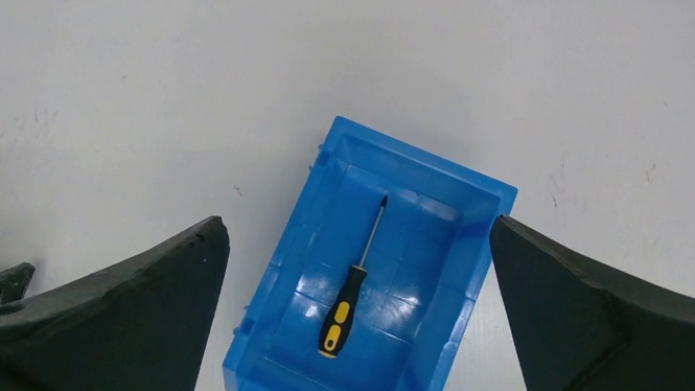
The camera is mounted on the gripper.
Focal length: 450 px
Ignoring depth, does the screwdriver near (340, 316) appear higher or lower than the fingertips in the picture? The screwdriver near (340, 316) is lower in the picture.
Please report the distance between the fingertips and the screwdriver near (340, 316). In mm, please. 282 mm in a straight line.
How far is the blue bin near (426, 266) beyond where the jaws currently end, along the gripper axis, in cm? Roughly 12.7 cm ahead of the tips.
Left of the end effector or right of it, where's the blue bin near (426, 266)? Should be right.
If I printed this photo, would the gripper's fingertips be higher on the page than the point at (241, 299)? Yes.
